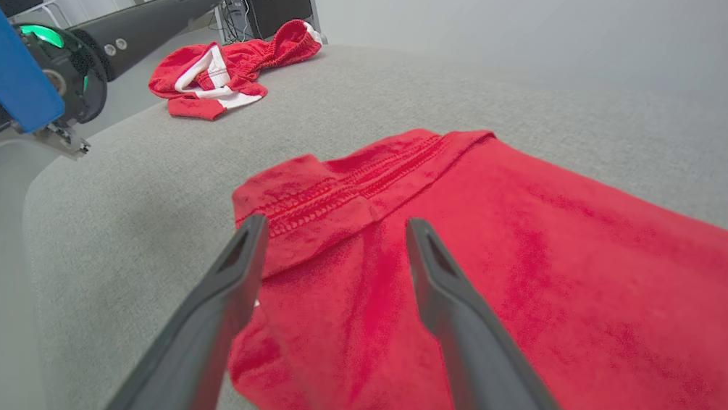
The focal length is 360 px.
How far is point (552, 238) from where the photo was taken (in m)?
0.152

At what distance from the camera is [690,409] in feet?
0.340

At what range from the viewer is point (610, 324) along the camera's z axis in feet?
0.402

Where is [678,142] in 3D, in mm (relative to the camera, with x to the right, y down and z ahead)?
(206, -41, 238)

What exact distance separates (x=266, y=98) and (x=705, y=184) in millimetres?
371

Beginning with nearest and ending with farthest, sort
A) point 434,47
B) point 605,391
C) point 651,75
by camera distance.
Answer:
point 605,391
point 651,75
point 434,47

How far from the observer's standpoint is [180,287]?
20.4 cm

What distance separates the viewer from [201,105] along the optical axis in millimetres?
383

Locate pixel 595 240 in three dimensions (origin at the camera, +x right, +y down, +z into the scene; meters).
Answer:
(0.095, 0.014, 0.149)

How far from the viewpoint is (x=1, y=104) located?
0.131 metres

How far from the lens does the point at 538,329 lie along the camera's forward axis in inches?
4.99

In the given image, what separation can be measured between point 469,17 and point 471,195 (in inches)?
25.23

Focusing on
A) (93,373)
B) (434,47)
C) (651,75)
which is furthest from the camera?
(434,47)

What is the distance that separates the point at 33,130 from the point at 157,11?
113 mm

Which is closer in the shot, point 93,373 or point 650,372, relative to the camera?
point 650,372

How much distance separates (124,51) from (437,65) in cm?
33.1

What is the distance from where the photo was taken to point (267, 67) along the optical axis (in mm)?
487

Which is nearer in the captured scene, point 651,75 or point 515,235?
point 515,235

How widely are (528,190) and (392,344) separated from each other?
0.099 m

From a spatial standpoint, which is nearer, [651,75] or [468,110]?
[468,110]

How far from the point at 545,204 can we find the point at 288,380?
137mm

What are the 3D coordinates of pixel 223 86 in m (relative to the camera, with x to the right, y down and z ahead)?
(-0.166, -0.140, 0.406)

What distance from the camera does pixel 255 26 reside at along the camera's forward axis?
191.9 centimetres
